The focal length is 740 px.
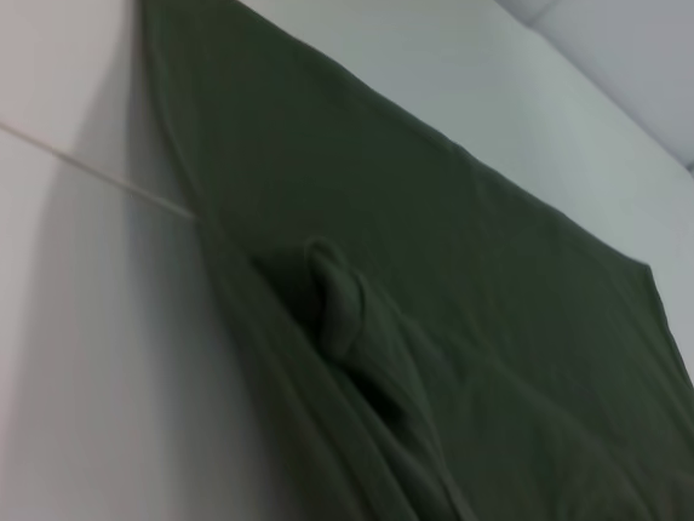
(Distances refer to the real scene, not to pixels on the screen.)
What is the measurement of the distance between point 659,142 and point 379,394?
895mm

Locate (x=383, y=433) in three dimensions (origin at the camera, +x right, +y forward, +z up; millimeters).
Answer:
(15, 313, -73)

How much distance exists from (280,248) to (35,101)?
0.383 ft

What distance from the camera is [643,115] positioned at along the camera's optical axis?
3.405 feet

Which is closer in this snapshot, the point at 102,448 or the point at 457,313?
the point at 102,448

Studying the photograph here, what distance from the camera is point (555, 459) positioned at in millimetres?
411

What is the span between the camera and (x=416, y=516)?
303 millimetres

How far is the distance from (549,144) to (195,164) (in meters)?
0.469

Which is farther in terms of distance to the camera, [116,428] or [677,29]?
[677,29]

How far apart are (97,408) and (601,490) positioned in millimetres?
307

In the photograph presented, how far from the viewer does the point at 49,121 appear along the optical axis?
290 mm

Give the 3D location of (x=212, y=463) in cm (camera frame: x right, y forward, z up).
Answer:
(-4.6, 25.6, -7.0)

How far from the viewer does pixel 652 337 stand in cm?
61.5

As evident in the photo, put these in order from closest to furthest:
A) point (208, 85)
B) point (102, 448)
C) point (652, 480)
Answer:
point (102, 448), point (208, 85), point (652, 480)

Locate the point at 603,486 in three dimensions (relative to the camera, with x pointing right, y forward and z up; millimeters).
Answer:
(149, 432, -132)

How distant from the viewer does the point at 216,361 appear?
281mm

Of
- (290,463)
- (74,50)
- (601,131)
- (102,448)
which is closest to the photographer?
(102,448)

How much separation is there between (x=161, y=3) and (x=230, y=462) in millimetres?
244

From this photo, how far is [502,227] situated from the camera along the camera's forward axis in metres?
0.529

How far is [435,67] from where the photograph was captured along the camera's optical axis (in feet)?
2.018

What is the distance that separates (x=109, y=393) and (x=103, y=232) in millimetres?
66

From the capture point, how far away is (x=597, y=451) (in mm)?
450

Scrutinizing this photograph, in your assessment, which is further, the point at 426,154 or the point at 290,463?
the point at 426,154
